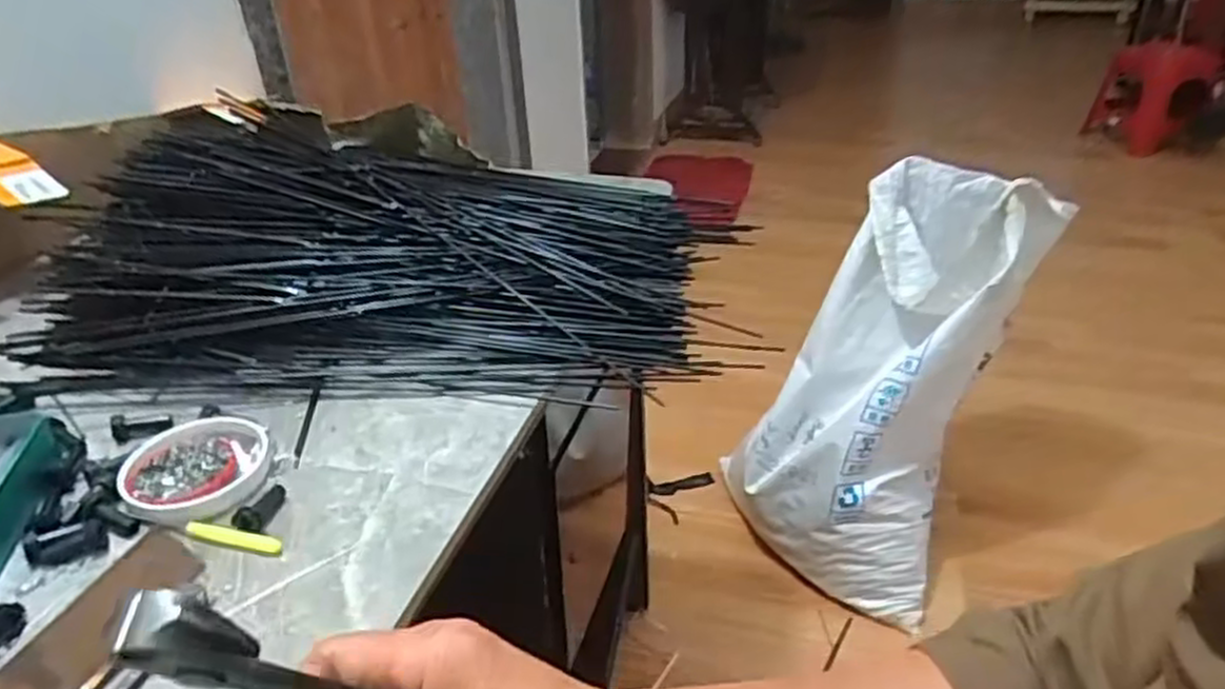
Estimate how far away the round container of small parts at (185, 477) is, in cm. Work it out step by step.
Opposite edges: (119, 497), (273, 446)
Real size ≈ 10.8 cm
Size in the image = √((273 - 119)² + (497 - 446)²) = 162 px
Focal length ≈ 810 px
Distance = focal length · real size / size in the image = 810 · 10.8 / 162 = 54.0 cm
